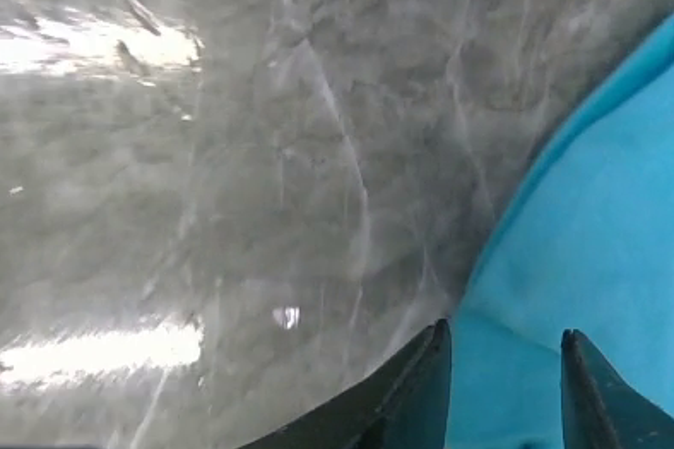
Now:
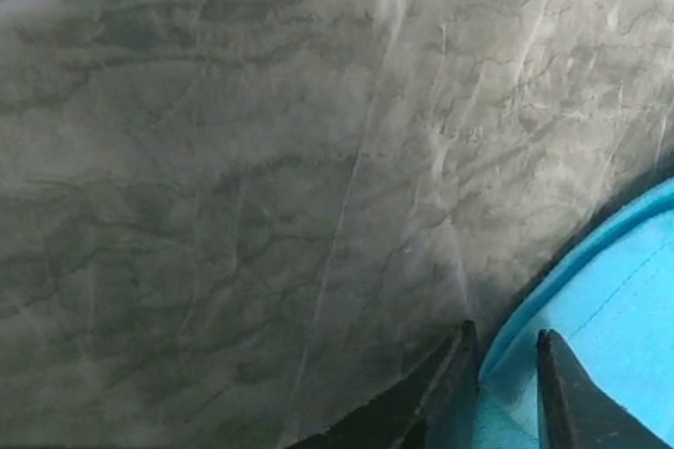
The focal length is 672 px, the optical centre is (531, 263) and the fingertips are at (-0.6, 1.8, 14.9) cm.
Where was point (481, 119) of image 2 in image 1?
out of view
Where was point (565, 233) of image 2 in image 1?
[434, 66]
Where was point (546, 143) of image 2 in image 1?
out of view
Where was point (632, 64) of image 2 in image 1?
out of view
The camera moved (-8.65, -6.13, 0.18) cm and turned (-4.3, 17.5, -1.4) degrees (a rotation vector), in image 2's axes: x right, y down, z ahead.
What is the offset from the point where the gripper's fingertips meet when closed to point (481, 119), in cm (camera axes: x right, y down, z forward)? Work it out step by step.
In image 1: out of view, so can't triangulate
Depth by eye ≈ 13.4 cm
Right of the camera = (x − centre x) × depth ÷ focal length = (481 − 531) × 13.4 ÷ 672 = -1.0 cm
Down from the camera = (y − centre y) × depth ÷ focal length = (119 − 263) × 13.4 ÷ 672 = -2.9 cm
Offset = (right, down, depth) − fingertips = (-1.0, -2.9, 13.4) − (-0.6, 1.8, 14.9) = (-0.4, -4.7, -1.5) cm
Is that point where the fingertips would close? no
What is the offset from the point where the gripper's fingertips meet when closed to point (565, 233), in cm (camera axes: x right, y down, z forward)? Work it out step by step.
In image 1: (434, 66)
Lens distortion: small
With the camera's turn undone = (434, 66) rotated by (4.3, -17.5, 1.4) degrees = (208, -19)
Shift in x = 208 − 565 = -357 px
Pixels from centre = 208 − 531 = -323 px
Depth = (focal length × move right − pixels from centre × move ahead) ÷ shift = (672 × (-8.65) − (-323) × 0.18) ÷ (-357) = (-5812.8 − (-58.14)) ÷ (-357) = -5754.66 ÷ (-357) = 16.1 cm
Right of the camera = (x − centre x) × depth ÷ focal length = (565 − 531) × 16.1 ÷ 672 = 0.8 cm
Down from the camera = (y − centre y) × depth ÷ focal length = (233 − 263) × 16.1 ÷ 672 = -0.7 cm
Offset = (right, down, depth) − fingertips = (0.8, -0.7, 16.1) − (-0.6, 1.8, 14.9) = (1.4, -2.5, 1.2) cm
Is that point where the fingertips would close? no
